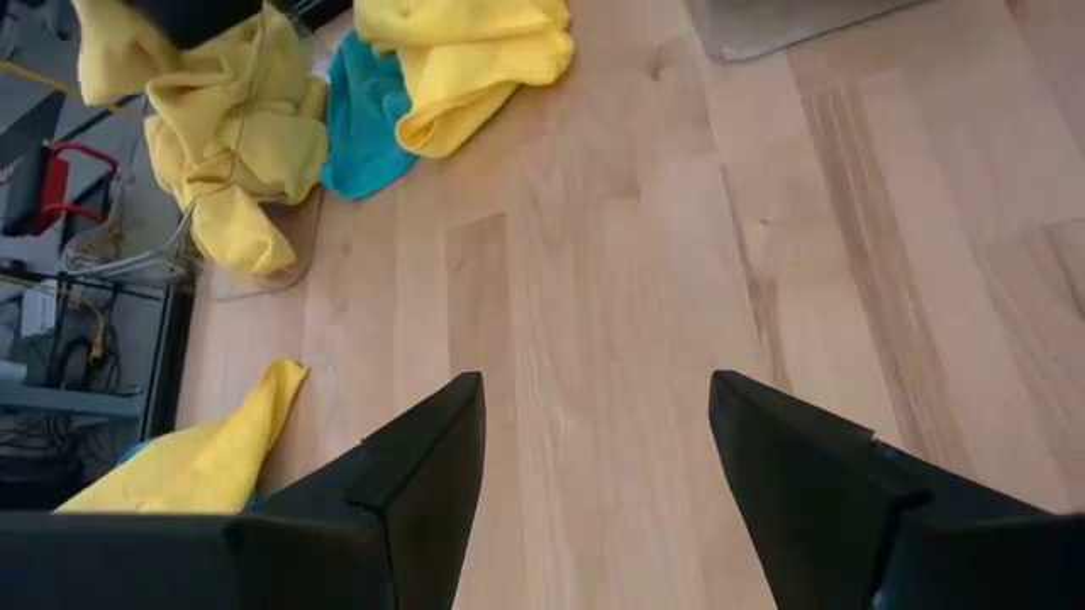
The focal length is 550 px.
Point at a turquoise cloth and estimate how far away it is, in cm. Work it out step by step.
Position in the image: (367, 163)
Endpoints: (366, 195), (378, 56)
Apparent size = sqrt((378 - 366)^2 + (195 - 56)^2) = 140 px
Actual size: about 11.9 cm
Depth = focal length * actual size / apparent size = 550 * 11.9 / 140 = 46.8 cm
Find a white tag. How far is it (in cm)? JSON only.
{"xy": [39, 299], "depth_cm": 247.3}
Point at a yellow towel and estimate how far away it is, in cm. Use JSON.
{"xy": [224, 85], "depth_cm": 41.4}
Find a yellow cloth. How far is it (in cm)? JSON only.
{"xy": [190, 473], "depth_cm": 37.1}
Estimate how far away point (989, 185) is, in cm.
23.9
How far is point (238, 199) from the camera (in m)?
0.424
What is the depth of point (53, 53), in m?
3.634
